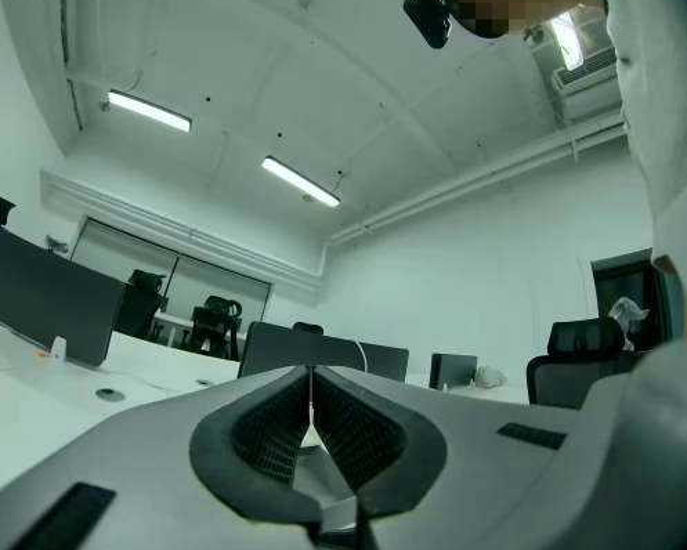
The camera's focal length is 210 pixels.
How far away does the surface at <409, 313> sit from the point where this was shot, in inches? 116.7 in
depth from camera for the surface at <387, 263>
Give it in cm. 354.2 cm
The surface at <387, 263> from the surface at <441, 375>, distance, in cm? 235.7 cm
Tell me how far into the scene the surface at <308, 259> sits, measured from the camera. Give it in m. 4.521 m
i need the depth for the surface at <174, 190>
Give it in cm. 280.9 cm
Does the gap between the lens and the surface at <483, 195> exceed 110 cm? yes
